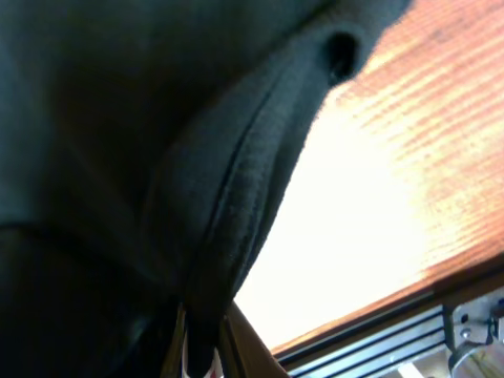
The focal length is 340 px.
To grasp the dark fabric at (134,104), the jaws have to slide left.
In the camera picture, the vertical way to aim at the dark fabric at (134,104) is up.
Measured along the approach axis, the fingertips are short of the dark fabric at (134,104) by 11 cm.
